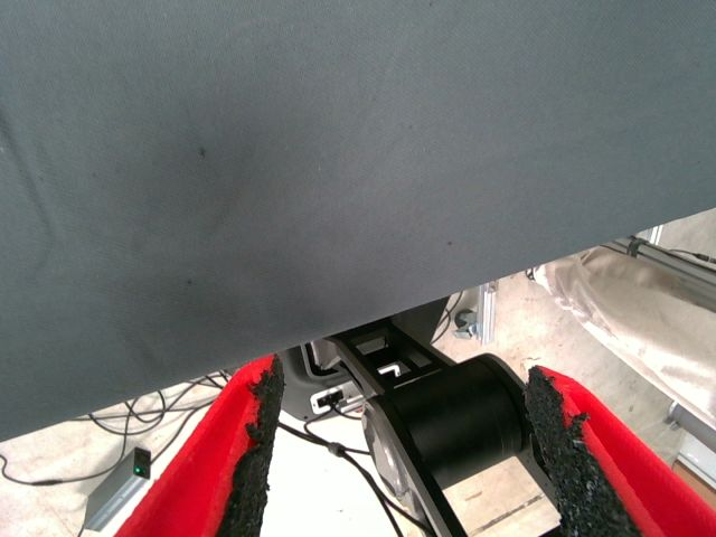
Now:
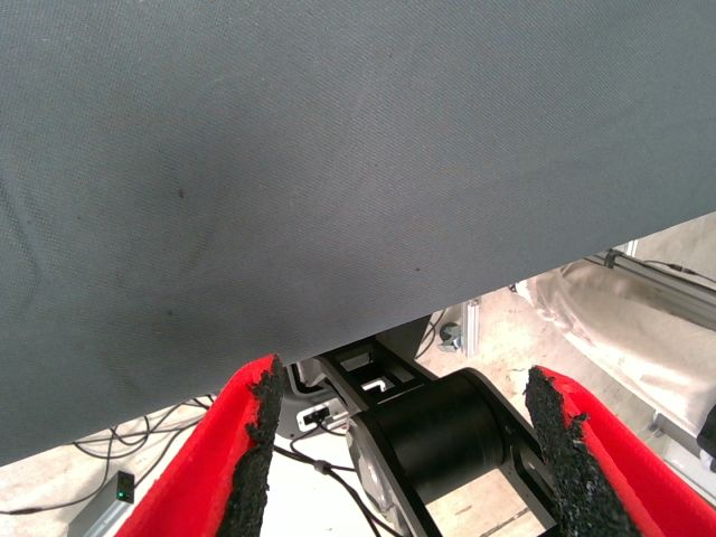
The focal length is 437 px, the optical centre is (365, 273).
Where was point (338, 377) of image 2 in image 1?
[353, 360]
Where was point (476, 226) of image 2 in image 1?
[513, 198]
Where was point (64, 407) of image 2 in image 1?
[79, 378]
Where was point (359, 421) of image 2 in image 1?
[376, 404]
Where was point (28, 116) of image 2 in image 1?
[38, 60]
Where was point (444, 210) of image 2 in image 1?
[481, 180]
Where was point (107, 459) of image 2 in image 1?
[125, 435]
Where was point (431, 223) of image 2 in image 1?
[466, 193]
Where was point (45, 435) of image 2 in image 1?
[60, 406]
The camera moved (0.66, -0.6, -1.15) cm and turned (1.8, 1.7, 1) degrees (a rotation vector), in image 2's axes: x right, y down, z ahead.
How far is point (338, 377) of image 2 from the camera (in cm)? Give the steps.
Match in image 1: (353, 360)
Lens distortion: small
With the camera's turn undone = (353, 360) rotated by (-1.8, -1.7, -1) degrees = (342, 375)
Disparity in x = 342 - 338 = 4 px, too small to triangulate
Estimated depth ≈ 67.3 cm
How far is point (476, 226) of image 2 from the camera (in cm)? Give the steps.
Match in image 1: (513, 198)
Lens distortion: small
With the camera's turn undone = (513, 198) rotated by (-1.8, -1.7, -1) degrees = (497, 210)
Disparity in x = 497 - 476 = 21 px
Pixels from centre = 497 - 365 = 132 px
Depth = (focal length * move right - pixels from centre * move ahead) / disparity = (437 * 0.66 - 132 * (-1.15)) / 21 = (288.42 - (-151.8)) / 21 = 440.22 / 21 = 21.0 cm
